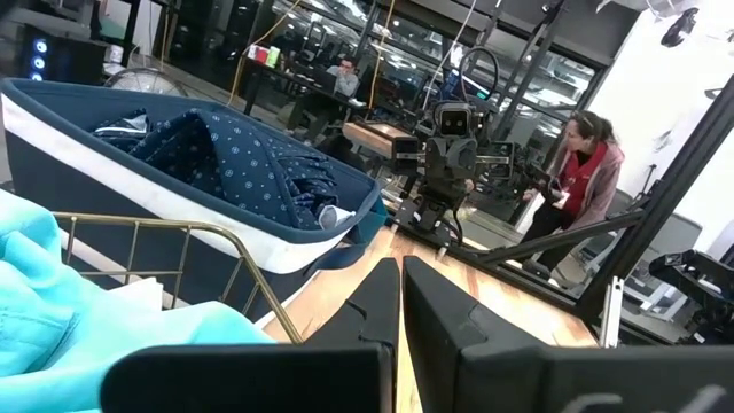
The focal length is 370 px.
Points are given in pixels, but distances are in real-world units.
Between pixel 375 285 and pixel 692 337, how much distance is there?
3.157 feet

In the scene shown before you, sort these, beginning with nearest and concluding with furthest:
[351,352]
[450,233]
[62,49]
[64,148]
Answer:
[351,352] < [64,148] < [450,233] < [62,49]

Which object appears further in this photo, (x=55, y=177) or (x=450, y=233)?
(x=450, y=233)

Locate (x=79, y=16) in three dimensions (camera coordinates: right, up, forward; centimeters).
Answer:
(-253.7, 169.4, 321.6)

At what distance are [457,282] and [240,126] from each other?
499mm

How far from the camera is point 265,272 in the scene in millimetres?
259

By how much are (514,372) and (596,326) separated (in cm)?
82.0

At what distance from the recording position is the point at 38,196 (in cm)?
29.3

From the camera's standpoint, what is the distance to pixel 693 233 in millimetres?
2475

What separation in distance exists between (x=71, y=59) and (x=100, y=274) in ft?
11.837

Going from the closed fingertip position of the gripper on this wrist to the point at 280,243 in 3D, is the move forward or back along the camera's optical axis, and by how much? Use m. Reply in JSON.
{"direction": "forward", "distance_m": 0.145}

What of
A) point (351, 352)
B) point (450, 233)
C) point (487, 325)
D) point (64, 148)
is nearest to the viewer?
point (351, 352)

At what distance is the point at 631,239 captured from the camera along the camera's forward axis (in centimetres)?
68.5

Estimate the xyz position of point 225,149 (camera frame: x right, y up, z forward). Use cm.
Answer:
(-9.9, 4.1, 25.4)

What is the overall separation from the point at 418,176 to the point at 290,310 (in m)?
0.433

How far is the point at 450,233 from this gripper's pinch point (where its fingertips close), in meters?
0.692

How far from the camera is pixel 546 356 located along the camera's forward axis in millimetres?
37

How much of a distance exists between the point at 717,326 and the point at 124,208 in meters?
0.983

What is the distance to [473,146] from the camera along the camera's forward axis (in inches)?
25.04

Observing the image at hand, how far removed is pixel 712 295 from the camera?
70.5 centimetres

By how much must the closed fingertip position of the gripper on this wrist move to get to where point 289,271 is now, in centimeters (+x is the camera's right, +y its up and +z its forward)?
(-6.8, -2.6, 16.1)

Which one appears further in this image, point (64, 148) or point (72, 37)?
point (72, 37)

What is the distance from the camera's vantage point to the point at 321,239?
0.283m

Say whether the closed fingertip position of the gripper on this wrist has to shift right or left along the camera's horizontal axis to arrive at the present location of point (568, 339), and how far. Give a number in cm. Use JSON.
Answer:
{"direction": "right", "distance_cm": 33.0}

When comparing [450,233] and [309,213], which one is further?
[450,233]

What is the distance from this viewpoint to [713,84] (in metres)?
3.956

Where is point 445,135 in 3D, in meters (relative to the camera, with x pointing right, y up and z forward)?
(0.132, 0.129, 0.645)
